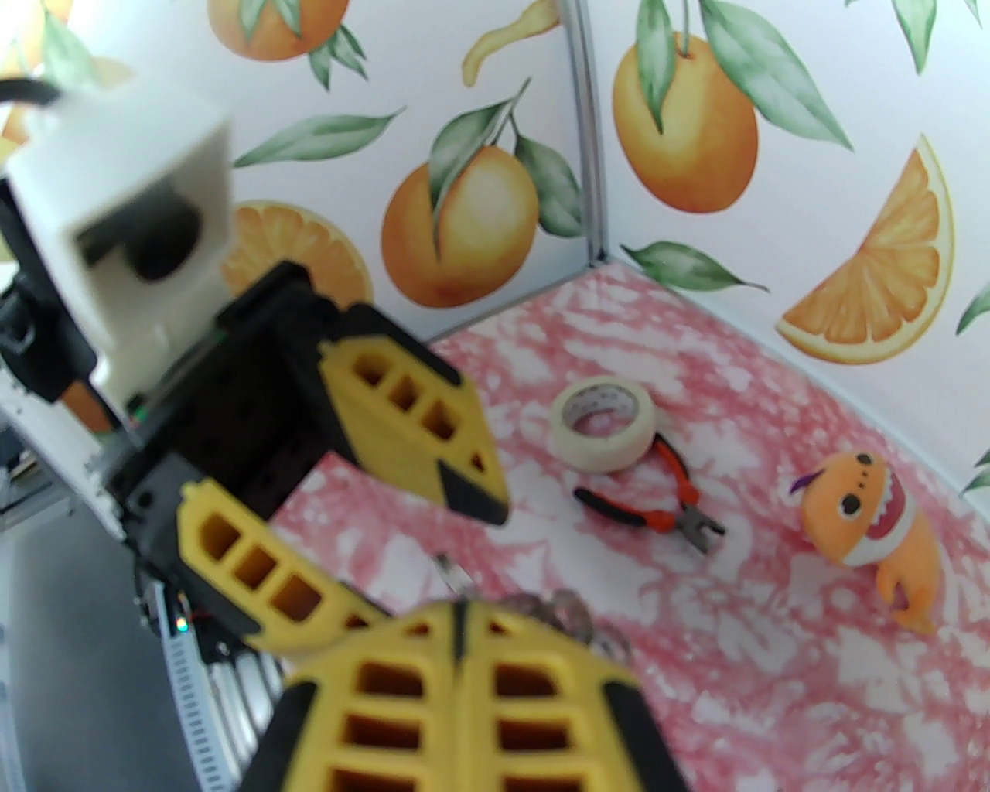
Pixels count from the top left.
For which would a laser rangefinder at the camera measure a shorter light flight time: the beige tape roll or the orange plush toy?
A. the beige tape roll
B. the orange plush toy
B. the orange plush toy
A scan reads the image's pixels row by row starting from the top. Which does it reach first, the beige tape roll or the orange plush toy?
A. the beige tape roll
B. the orange plush toy
A. the beige tape roll
Suppose the beige tape roll is moved to where the orange plush toy now sits. Which way does it go in the image, right or left?
A. left
B. right
B. right
With y measured upward from the image's bottom edge, is the y of the beige tape roll less than the y of the orange plush toy?
A. yes
B. no
B. no
Project the centers of the orange plush toy and the beige tape roll onto the image's horizontal axis. Which end of the resulting interval, left or right, comes from the beige tape roll?
A. right
B. left
B. left
If they were matching objects, which would take up fewer pixels in this wrist-camera shot, the orange plush toy or the beige tape roll?
A. the orange plush toy
B. the beige tape roll
B. the beige tape roll
